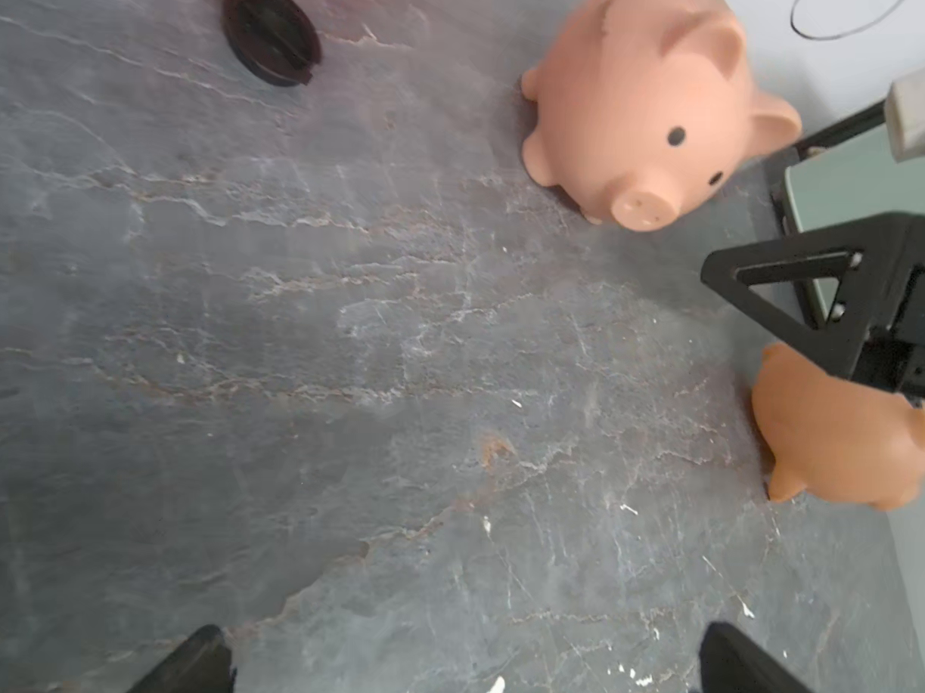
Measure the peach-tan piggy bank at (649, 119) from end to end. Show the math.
Real span: about 10.5 cm
Opposite edges: (574, 12), (705, 200)
Apparent span = sqrt((705 - 574)^2 + (200 - 12)^2) = 229 px
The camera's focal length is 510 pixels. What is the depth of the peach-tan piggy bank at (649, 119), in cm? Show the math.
Distance = focal length * real span / apparent span = 510 * 10.5 / 229 = 23.4 cm
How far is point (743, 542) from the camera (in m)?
0.34
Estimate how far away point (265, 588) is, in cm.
14.4
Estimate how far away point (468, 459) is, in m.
0.20
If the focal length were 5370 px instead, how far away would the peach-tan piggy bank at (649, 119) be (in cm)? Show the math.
Distance = focal length * real span / apparent span = 5370 * 10.5 / 229 = 246.2 cm
